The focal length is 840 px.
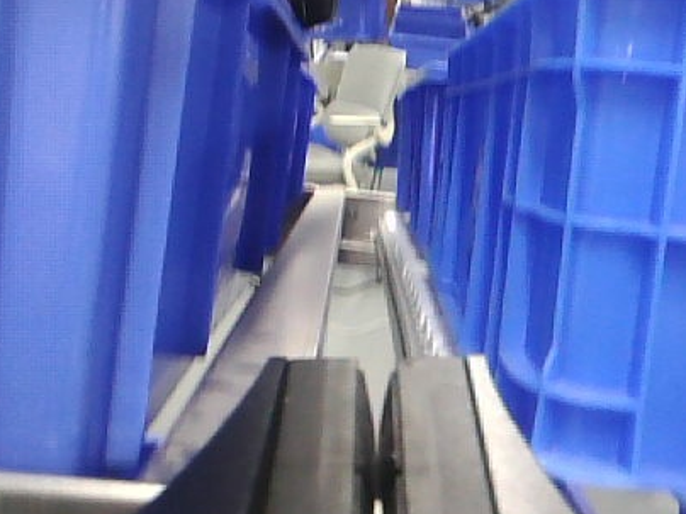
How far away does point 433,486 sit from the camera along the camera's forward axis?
82 mm

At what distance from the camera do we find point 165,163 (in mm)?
222

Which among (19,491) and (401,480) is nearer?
(401,480)

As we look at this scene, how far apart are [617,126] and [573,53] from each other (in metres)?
0.025

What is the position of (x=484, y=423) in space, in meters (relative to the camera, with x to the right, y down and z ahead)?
(0.016, 0.018, 0.093)

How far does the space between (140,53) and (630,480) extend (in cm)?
18.9

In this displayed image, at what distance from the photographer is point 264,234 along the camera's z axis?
1.936 feet

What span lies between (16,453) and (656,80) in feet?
0.660

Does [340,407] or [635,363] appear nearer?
[340,407]

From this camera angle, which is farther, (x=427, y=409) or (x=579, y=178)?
(x=579, y=178)

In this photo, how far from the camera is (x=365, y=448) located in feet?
0.308

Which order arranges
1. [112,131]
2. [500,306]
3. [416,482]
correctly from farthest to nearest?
[500,306] → [112,131] → [416,482]

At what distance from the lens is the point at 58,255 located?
20.7 cm

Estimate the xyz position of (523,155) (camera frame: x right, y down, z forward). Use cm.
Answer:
(6.1, -3.4, 27.4)

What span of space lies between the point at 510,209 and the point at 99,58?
0.151m

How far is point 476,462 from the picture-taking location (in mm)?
86

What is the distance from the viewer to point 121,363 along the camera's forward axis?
230 millimetres

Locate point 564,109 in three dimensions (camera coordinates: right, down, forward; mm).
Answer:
(68, -45, 247)

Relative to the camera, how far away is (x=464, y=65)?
41.7 centimetres

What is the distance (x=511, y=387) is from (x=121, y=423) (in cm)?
12.2

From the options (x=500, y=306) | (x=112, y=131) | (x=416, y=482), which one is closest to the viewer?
(x=416, y=482)

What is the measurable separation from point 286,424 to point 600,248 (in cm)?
17.3

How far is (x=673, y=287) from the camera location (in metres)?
0.245
